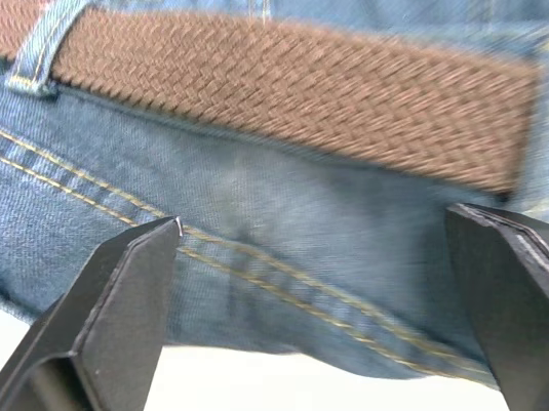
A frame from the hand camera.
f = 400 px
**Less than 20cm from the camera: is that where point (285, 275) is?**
Yes.

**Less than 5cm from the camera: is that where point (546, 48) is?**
No.

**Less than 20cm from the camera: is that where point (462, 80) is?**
Yes.

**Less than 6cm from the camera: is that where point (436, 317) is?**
No.

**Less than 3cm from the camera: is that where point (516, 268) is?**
No.

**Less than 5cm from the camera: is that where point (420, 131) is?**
No.

